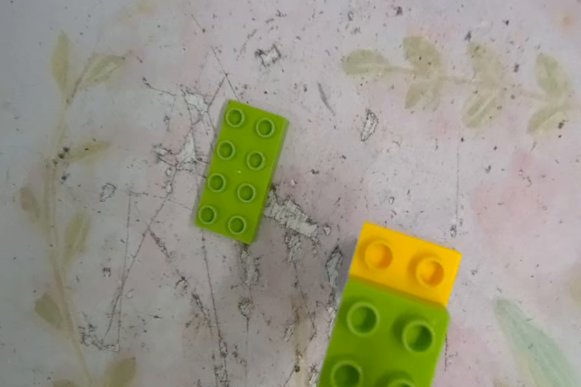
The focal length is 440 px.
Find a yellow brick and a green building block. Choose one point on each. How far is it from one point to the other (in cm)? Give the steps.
Yellow brick: pixel (399, 261), depth ≈ 13.2 cm
Green building block: pixel (386, 342), depth ≈ 11.5 cm
Difference in the image plane ≈ 1.9 cm
Depth difference = 13.2 - 11.5 = 1.7 cm
Total distance = sqrt(difference in the image plane^2 + depth difference^2) = sqrt(1.9^2 + 1.7^2) = 2.5 cm
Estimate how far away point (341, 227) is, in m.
0.231
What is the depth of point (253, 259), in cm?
23.4
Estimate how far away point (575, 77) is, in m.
0.221
